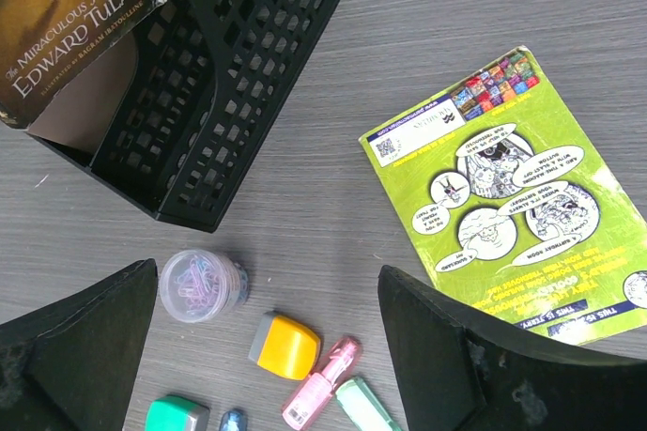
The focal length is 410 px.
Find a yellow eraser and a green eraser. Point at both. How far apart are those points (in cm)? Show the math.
Yellow eraser: pixel (285, 347), depth ≈ 32.6 cm
Green eraser: pixel (177, 417), depth ≈ 35.3 cm
Offset across the image ≈ 11.7 cm
Depth offset = 35.3 - 32.6 = 2.7 cm
Total distance = √(offset across the image² + depth offset²) = √(11.7² + 2.7²) = 12.0 cm
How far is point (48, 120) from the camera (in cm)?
35.1
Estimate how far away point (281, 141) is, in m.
0.38
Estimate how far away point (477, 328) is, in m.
0.09
